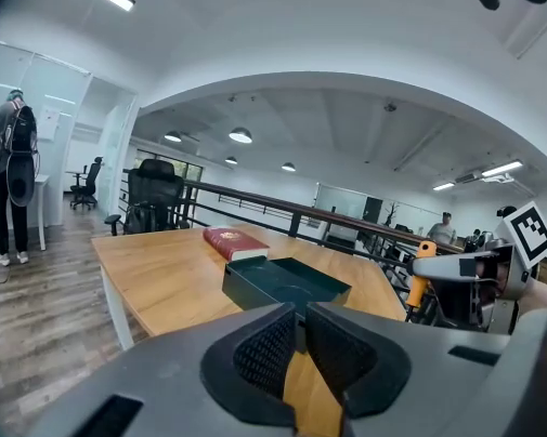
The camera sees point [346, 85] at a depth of 110.5 cm.
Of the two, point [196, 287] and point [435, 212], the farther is point [435, 212].
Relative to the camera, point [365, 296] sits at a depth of 46.3 cm.
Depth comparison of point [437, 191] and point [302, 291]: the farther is point [437, 191].
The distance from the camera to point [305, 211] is 118.9 cm.
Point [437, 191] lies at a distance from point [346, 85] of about 562.6 cm.
